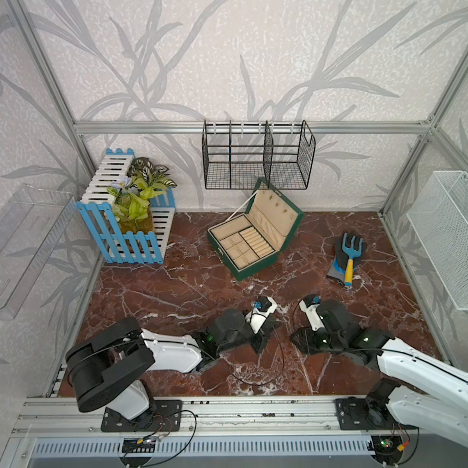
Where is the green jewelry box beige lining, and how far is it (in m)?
(246, 242), 1.052 m
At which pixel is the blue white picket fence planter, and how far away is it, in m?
(96, 207), 0.864 m
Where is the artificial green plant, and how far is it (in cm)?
(131, 195), 89.9 cm
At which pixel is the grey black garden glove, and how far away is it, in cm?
(336, 273), 103.0 cm
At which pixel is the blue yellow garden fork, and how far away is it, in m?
(351, 251), 1.073 m
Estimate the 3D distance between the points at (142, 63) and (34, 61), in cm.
28.6
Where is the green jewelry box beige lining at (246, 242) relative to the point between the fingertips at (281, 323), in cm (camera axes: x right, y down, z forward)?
-8.8, -21.8, 25.5
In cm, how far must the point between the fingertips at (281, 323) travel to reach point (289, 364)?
14.0
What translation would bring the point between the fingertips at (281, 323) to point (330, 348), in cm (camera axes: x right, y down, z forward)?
10.4, 2.9, -9.9
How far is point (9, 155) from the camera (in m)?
0.72
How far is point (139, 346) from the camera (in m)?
0.49
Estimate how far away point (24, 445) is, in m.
0.71
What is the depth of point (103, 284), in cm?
100.7
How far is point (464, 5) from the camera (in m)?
0.73
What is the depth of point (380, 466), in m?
0.69
